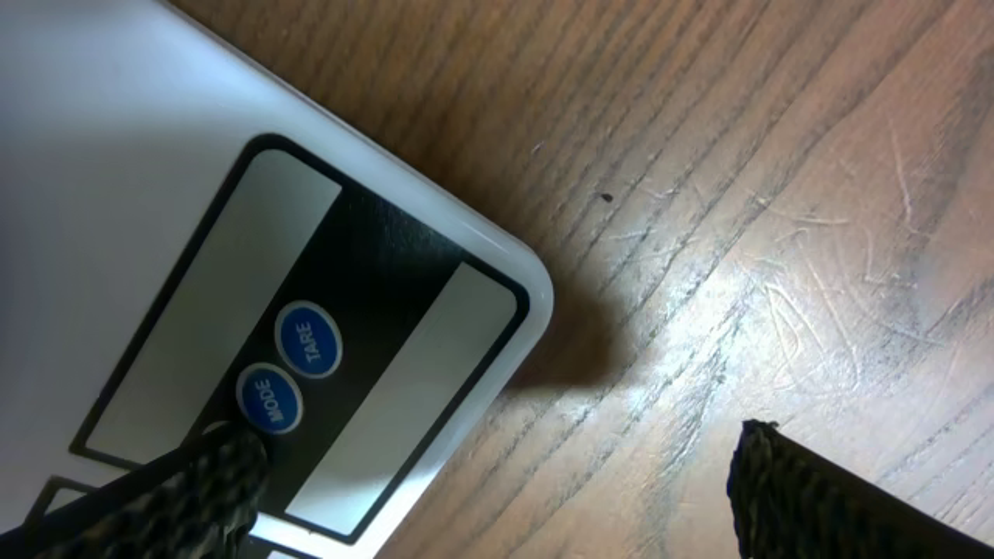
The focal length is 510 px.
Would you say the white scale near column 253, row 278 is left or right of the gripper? For the white scale near column 253, row 278, it's left.
